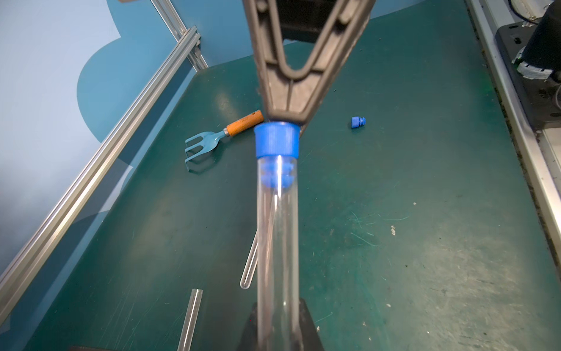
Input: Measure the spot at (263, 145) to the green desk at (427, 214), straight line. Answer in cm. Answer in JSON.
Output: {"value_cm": 24.5}
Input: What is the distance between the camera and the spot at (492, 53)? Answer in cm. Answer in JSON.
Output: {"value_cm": 32.5}
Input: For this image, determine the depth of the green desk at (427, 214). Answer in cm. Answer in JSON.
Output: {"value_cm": 23.4}
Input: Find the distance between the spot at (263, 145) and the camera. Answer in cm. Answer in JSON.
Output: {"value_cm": 7.3}
